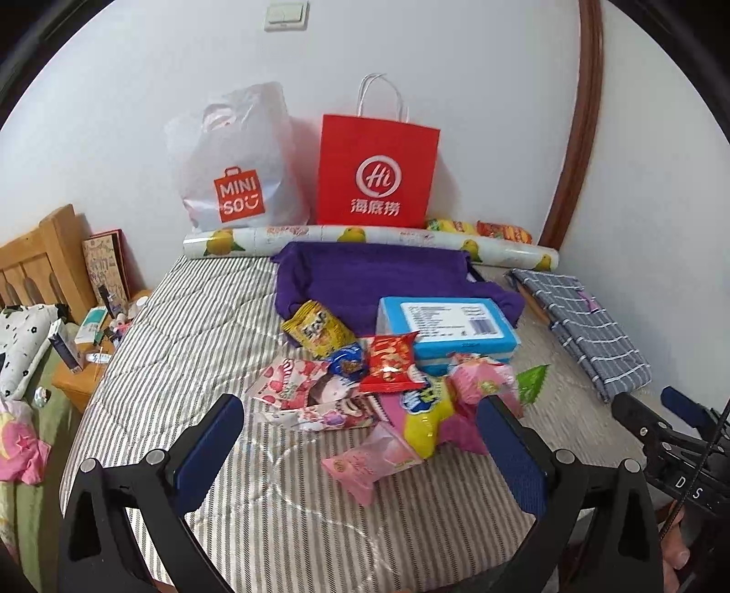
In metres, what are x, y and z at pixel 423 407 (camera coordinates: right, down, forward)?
(0.052, 0.075, 0.220)

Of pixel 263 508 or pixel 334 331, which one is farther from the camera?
pixel 334 331

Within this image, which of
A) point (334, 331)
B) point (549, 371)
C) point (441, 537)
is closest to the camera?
point (441, 537)

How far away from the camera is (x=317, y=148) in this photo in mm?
524

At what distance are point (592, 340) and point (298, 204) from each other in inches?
23.78

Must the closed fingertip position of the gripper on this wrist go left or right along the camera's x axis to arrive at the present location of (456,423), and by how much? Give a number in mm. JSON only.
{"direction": "right", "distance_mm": 80}

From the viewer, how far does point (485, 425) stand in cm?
9.7

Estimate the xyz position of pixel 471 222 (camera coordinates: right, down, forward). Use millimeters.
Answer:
(301, -258, 691)

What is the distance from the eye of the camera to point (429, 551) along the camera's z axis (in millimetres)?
159

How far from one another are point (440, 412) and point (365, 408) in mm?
73

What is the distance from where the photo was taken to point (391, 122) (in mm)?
421

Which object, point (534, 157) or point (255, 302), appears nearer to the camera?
point (255, 302)

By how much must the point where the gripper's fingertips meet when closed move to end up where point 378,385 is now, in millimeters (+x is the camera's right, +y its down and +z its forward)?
(16, 23, 103)

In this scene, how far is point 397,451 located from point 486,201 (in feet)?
2.24

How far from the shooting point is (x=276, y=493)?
191 millimetres

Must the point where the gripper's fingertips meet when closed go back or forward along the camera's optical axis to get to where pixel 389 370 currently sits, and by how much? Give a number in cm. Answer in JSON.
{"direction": "forward", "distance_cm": 10.1}

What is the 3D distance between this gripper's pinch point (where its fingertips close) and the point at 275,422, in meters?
0.10

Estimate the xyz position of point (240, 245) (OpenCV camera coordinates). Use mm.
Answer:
(-218, -131, 468)

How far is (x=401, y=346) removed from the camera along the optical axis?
242mm

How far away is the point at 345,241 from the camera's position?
1.638ft

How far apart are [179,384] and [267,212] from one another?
1.123 ft

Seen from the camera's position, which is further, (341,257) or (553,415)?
(341,257)

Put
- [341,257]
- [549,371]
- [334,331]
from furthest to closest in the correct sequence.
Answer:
1. [341,257]
2. [549,371]
3. [334,331]

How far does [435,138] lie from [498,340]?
40.3 cm

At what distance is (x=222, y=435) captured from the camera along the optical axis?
0.09 metres

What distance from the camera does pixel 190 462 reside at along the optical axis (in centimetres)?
6.3

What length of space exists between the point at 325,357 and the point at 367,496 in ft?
0.51
